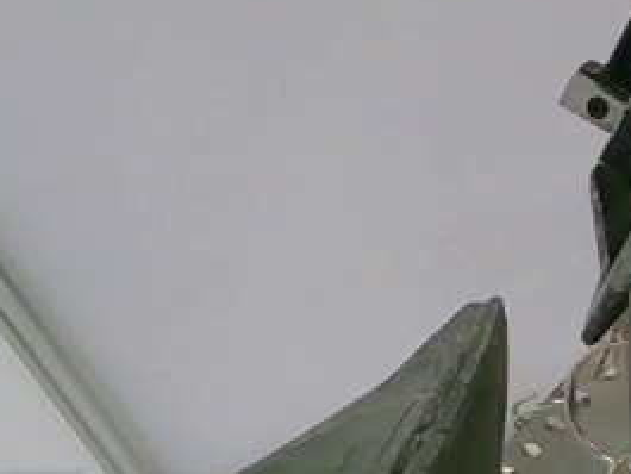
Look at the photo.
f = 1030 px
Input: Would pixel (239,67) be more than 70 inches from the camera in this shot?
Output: Nope
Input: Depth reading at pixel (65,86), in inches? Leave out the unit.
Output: 35.2
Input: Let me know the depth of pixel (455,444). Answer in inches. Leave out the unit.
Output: 3.9
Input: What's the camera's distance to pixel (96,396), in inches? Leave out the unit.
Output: 41.8
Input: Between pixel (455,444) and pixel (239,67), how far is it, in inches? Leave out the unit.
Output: 29.4
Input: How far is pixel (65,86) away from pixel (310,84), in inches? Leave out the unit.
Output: 8.3
